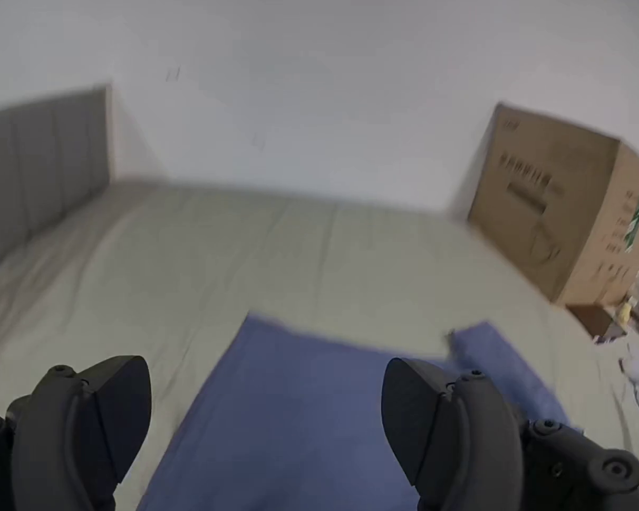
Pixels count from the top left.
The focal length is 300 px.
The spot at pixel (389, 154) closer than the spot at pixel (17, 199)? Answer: No
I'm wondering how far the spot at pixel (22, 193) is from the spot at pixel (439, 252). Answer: 116.9 centimetres
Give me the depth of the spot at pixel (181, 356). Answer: 40.6 centimetres
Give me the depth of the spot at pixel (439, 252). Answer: 86.8 centimetres
